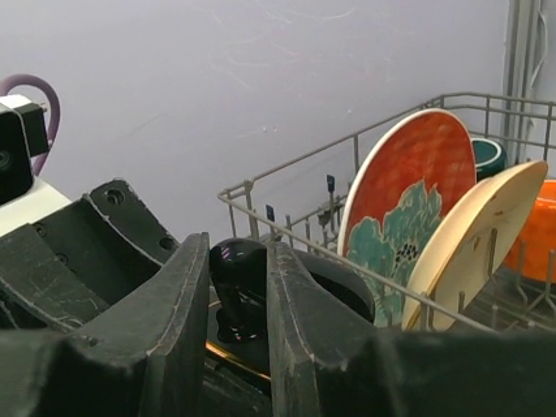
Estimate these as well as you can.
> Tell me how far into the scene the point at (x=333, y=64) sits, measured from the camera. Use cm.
approximately 68.5 centimetres
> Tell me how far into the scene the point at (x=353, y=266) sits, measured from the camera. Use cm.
approximately 40.5 centimetres
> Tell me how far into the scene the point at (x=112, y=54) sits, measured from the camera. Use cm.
approximately 56.0 centimetres
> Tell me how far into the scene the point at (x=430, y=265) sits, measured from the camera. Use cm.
approximately 38.8 centimetres
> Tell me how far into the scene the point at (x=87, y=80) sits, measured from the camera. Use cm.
approximately 56.0 centimetres
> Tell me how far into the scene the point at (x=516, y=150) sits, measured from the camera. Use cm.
approximately 87.5 centimetres
